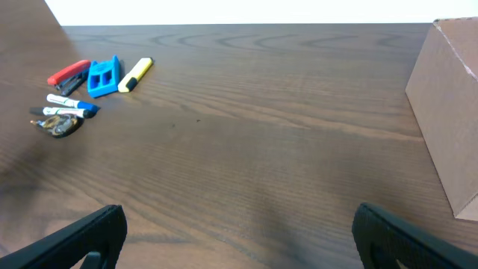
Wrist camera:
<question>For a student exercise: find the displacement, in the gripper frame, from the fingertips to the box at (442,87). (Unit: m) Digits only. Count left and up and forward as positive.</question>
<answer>(-0.20, +0.01, +0.17)</answer>
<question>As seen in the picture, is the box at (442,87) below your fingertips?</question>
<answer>no</answer>
